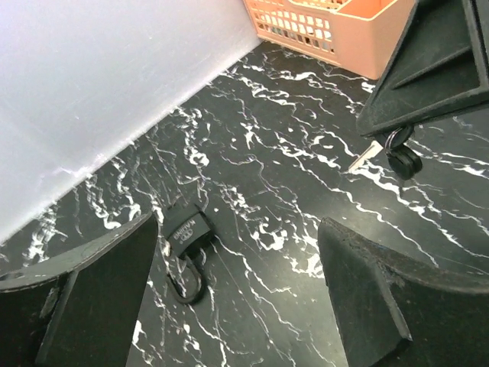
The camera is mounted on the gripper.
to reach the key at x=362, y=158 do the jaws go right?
Yes.
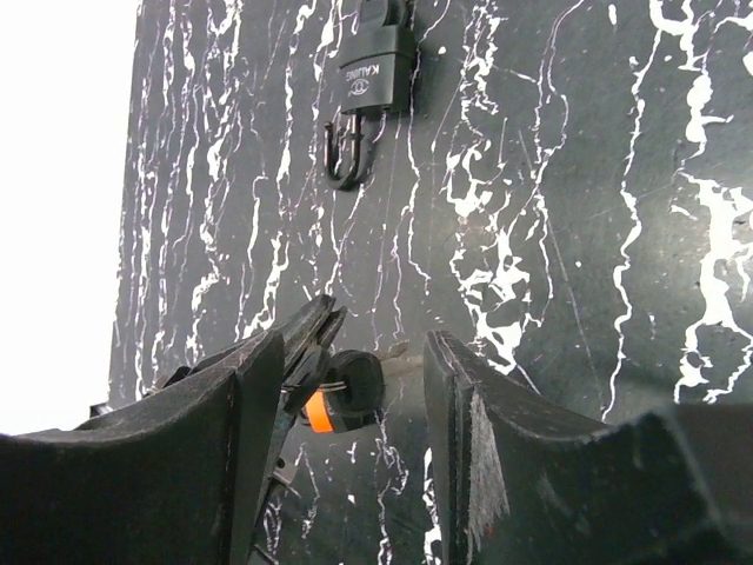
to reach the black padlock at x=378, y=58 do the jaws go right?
Yes.
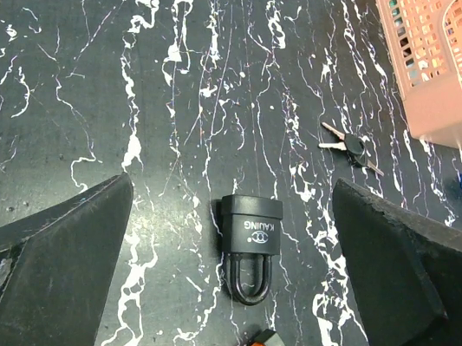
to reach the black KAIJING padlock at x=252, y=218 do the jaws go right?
Yes.
